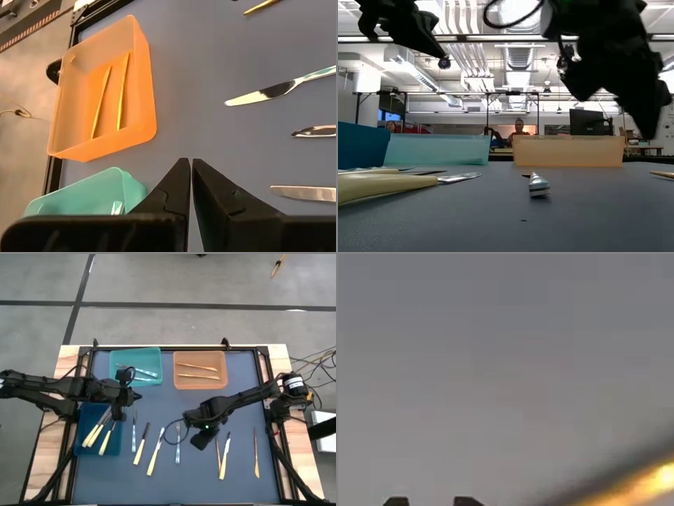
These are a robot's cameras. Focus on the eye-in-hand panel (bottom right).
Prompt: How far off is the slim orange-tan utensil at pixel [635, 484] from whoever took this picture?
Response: It's roughly 16.2 cm from the lens.

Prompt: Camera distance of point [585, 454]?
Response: 16.0 cm or so.

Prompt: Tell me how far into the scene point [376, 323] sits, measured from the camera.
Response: I'd estimate 14.4 cm.

